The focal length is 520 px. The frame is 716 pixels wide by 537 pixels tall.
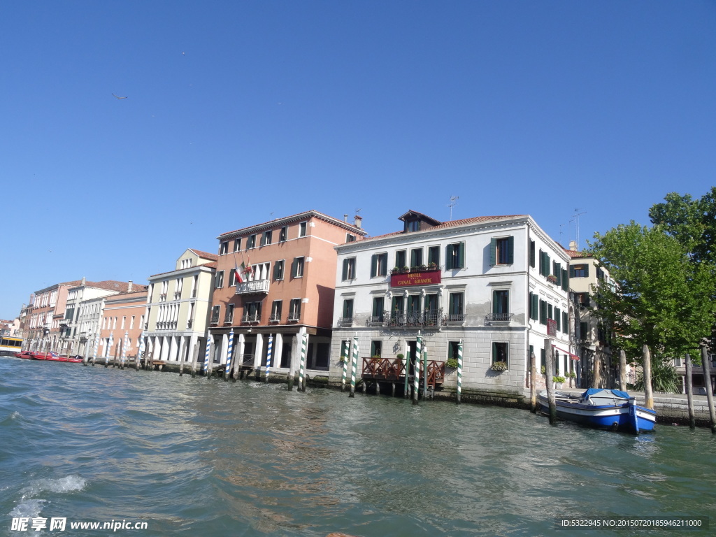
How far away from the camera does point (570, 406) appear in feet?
62.0

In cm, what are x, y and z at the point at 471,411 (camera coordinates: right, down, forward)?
(466, 587, 2139)

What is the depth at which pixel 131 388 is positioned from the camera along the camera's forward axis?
24.7 m

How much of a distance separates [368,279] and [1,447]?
75.8 feet

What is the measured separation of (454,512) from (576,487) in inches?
123

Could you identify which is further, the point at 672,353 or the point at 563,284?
the point at 563,284

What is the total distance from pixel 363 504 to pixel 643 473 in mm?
6804

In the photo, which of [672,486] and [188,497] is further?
[672,486]

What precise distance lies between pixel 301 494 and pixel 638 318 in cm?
2606

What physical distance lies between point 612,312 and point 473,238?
10.3 metres

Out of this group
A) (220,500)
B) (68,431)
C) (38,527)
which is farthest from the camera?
(68,431)

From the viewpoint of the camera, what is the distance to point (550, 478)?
9.91 meters

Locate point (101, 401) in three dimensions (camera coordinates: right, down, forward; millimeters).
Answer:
(-8960, 4620, 18172)

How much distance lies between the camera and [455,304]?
27281 millimetres

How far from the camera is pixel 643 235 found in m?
30.0

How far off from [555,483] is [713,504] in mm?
2459

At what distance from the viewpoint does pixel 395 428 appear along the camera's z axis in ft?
49.6

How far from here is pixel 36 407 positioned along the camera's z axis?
15.4 m

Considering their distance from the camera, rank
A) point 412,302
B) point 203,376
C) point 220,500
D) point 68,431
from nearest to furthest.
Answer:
point 220,500 < point 68,431 < point 412,302 < point 203,376

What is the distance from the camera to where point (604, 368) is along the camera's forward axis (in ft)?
130

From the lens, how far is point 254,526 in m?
6.39

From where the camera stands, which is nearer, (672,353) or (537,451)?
(537,451)

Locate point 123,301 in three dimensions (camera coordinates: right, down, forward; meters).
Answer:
(-26.97, 3.74, 59.91)
